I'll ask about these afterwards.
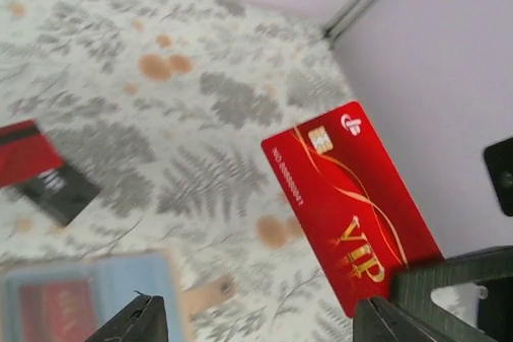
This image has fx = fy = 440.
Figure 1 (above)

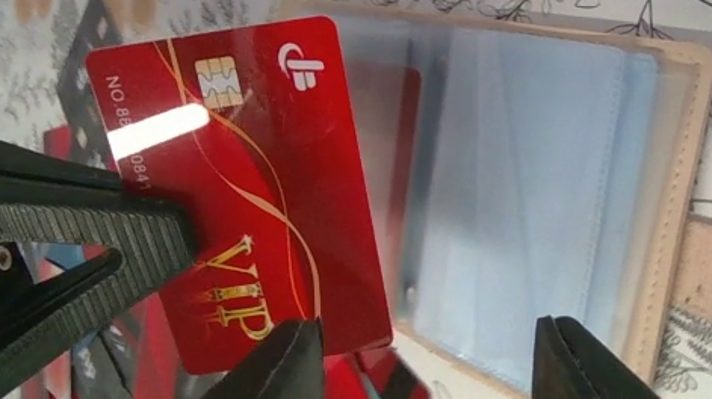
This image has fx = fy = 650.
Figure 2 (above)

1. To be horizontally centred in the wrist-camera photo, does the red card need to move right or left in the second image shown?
right
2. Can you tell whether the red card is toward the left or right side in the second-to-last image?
right
